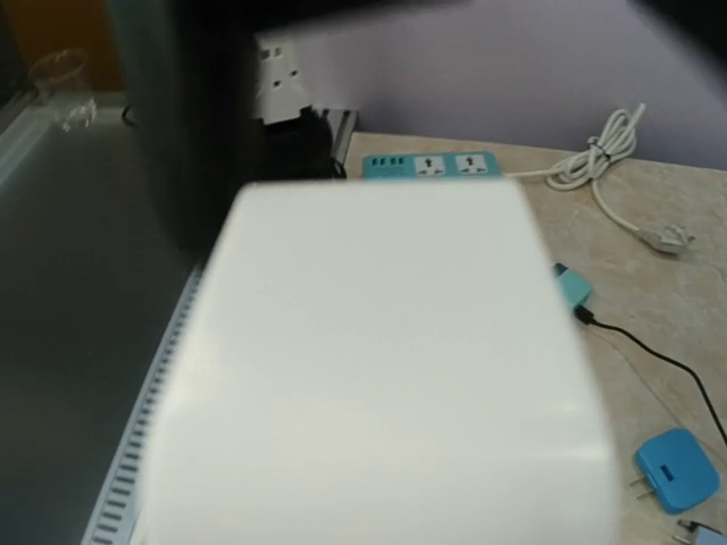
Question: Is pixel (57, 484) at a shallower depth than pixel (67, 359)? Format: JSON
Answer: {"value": true}

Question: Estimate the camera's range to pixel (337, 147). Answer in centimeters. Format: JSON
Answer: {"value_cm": 74.2}

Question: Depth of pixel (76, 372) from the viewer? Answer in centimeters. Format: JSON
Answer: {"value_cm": 51.8}

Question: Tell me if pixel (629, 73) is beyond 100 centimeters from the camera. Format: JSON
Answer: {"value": false}

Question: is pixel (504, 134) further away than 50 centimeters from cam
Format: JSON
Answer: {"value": true}

